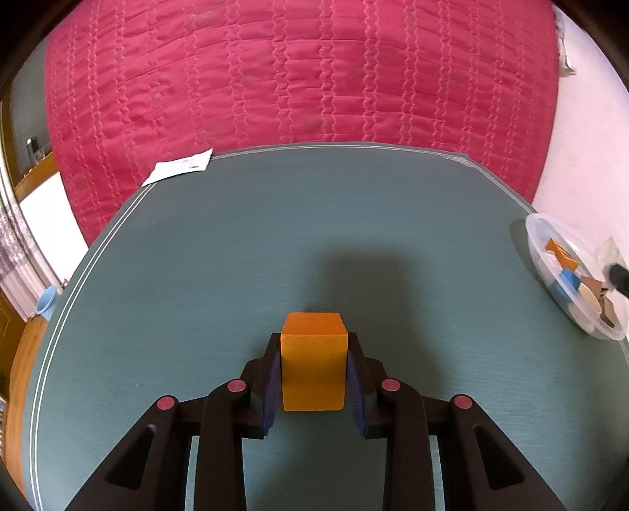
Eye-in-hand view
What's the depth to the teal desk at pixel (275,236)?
It's about 9.3 in away.
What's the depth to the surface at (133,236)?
It's about 9.8 in away.
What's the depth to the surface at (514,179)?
It's about 23.1 in away.
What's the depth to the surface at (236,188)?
It's about 12.6 in away.
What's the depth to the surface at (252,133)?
It's about 18.3 in away.
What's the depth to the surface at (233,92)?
It's about 15.5 in away.
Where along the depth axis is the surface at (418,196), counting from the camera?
Roughly 11.9 in from the viewpoint.
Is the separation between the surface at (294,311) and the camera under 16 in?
yes
